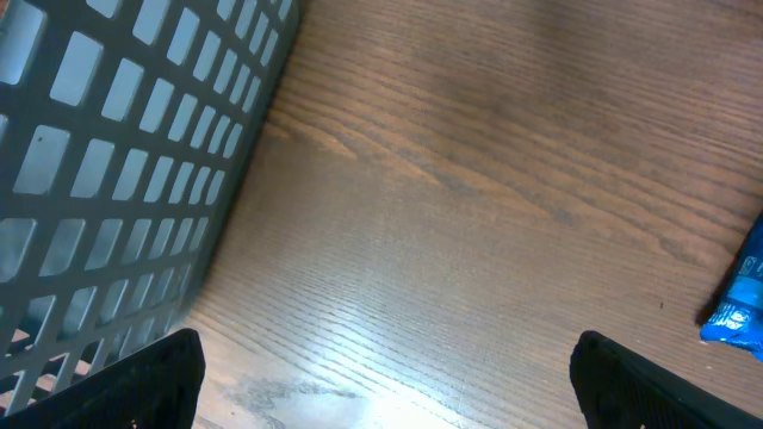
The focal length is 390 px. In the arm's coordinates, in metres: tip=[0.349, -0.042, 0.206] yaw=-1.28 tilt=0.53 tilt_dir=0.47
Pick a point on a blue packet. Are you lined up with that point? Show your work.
Blue packet: pixel (732, 328)
Spot straight below the gripper: (410, 274)
Error right in the image ≈ 0.225 m
Error up in the image ≈ -0.031 m
Image right, in the arm's axes = (cos(yaw), sin(yaw)) = (cos(-1.28), sin(-1.28)) = (0.287, -0.958)
Image up, in the arm's axes = (-sin(yaw), cos(yaw)) = (0.958, 0.287)
Move = error right * image right + error up * image up = 0.225 * (0.287, -0.958) + (-0.031) * (0.958, 0.287) = (0.035, -0.224) m
Goal = tip + move = (0.349, -0.042) + (0.035, -0.224) = (0.384, -0.266) m
Distance to move = sqrt(0.035^2 + (-0.224)^2) = 0.227 m
Lined up (within 0.02 m)? 0.227 >= 0.02, so no
